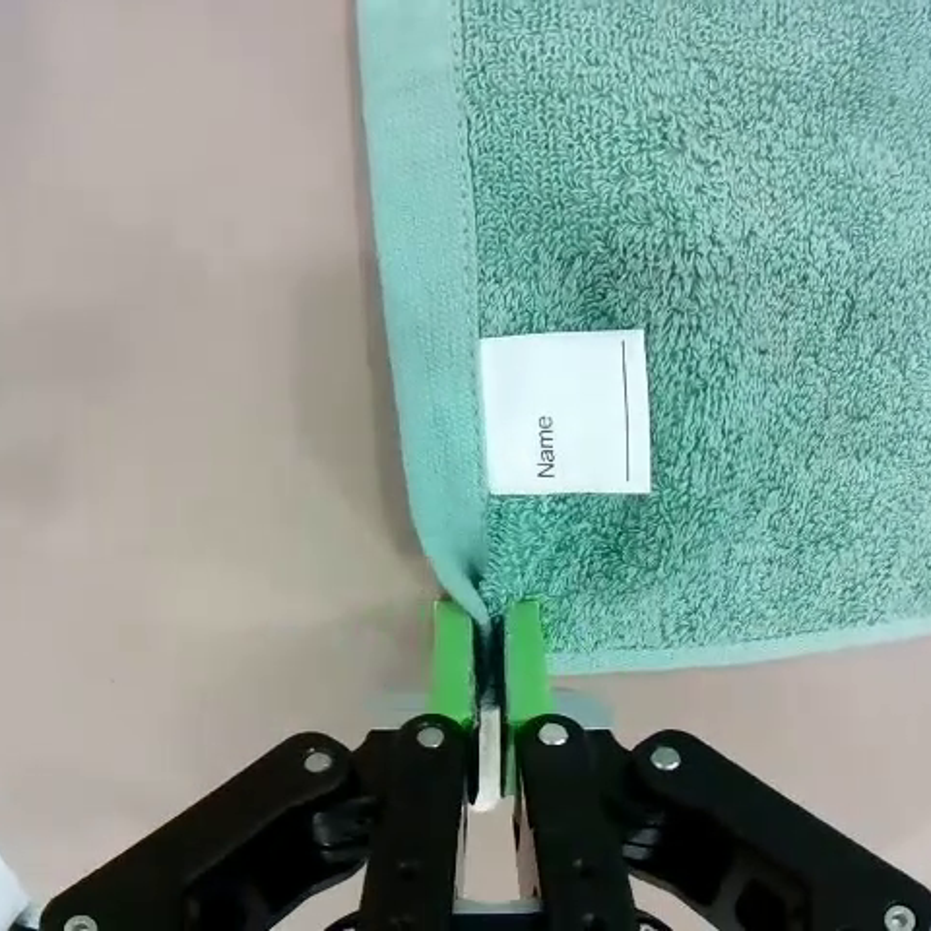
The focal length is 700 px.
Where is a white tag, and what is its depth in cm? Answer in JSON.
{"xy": [563, 412], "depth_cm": 13.6}
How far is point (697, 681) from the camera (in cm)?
17.0
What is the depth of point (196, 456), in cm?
14.3
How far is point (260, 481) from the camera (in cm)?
14.6
